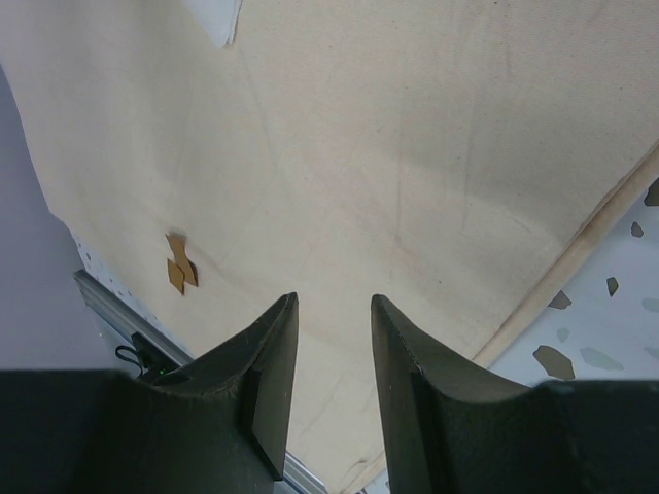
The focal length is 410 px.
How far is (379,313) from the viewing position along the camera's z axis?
0.123 m

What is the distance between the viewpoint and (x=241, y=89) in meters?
0.242

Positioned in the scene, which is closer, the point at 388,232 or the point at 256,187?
the point at 388,232

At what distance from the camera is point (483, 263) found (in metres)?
0.193

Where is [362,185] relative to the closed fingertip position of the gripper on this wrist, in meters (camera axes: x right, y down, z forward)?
(0.015, -0.054, 0.068)

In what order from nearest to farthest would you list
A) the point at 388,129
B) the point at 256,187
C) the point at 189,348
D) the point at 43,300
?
1. the point at 388,129
2. the point at 256,187
3. the point at 189,348
4. the point at 43,300

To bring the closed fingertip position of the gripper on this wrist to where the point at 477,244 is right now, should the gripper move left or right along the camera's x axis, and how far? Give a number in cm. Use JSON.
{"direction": "right", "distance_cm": 6.7}

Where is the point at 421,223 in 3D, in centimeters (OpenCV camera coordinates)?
(4.2, -1.5, 20.5)

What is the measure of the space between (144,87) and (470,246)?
27.2cm

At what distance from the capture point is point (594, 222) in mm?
154

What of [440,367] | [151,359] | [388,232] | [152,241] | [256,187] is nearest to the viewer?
[440,367]

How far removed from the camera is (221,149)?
282 millimetres

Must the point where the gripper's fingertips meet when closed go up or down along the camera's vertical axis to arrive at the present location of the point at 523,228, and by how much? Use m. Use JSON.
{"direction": "up", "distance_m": 0.028}

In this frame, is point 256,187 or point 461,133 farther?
point 256,187

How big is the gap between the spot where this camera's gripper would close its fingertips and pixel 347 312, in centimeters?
12.8

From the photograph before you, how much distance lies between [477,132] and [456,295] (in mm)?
85

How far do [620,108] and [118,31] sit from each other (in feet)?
1.067

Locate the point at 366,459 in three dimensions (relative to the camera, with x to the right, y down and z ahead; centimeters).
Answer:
(2.5, 18.1, 35.3)

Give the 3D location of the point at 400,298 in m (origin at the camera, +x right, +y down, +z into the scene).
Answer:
(0.037, 0.027, 0.239)

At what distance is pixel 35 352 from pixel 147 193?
1.826 feet

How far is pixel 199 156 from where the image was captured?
0.304m

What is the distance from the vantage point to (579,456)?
30mm

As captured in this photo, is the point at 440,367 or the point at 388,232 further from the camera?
the point at 388,232

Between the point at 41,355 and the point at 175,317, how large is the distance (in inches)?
17.52

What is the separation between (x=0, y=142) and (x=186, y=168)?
0.436 meters

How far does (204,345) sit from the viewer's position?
473mm

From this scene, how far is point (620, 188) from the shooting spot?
0.470 ft
